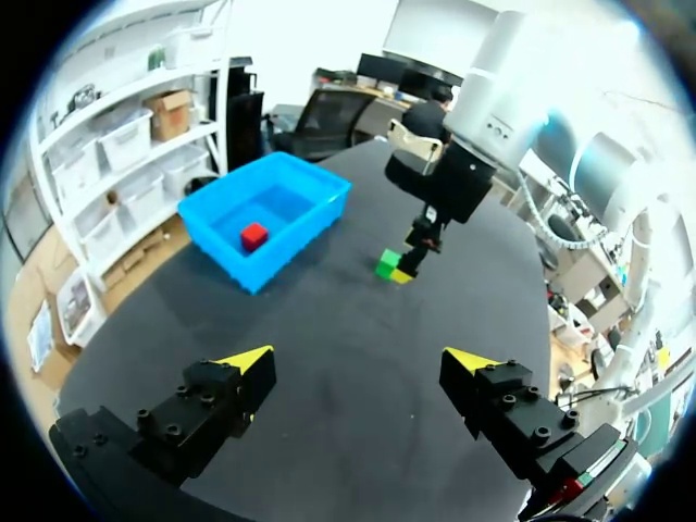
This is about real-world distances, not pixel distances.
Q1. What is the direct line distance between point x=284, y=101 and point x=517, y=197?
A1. 9.1 ft

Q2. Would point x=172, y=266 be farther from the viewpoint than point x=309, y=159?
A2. no

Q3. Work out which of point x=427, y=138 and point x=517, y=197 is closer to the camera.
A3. point x=427, y=138

